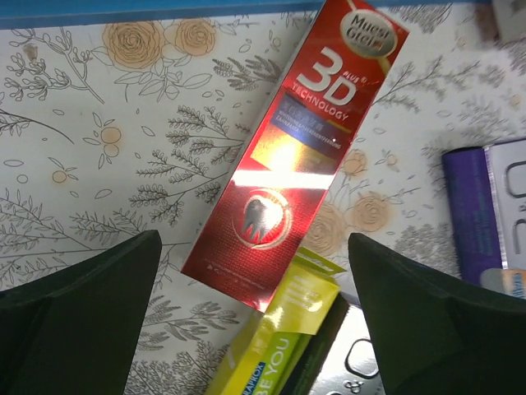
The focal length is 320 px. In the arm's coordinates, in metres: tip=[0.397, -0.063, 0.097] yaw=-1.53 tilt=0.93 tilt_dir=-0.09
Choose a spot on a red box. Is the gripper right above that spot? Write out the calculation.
Red box: at (256, 226)
Spot straight below the gripper: (243, 234)
Error right in the image ≈ 0.007 m
Error up in the image ≈ 0.004 m
Image right, in the arm's axes = (cos(yaw), sin(yaw)) = (cos(-1.53), sin(-1.53)) = (0.041, -0.999)
Image up, in the arm's axes = (-sin(yaw), cos(yaw)) = (0.999, 0.041)
Move = error right × image right + error up × image up = 0.007 × (0.041, -0.999) + 0.004 × (0.999, 0.041) = (0.004, -0.007) m
Goal = tip + move = (0.397, -0.063) + (0.004, -0.007) = (0.401, -0.070) m
Length of the move = √(0.004² + (-0.007)²) = 0.008 m
Lined up (within 0.02 m)? 0.008 < 0.02, so yes
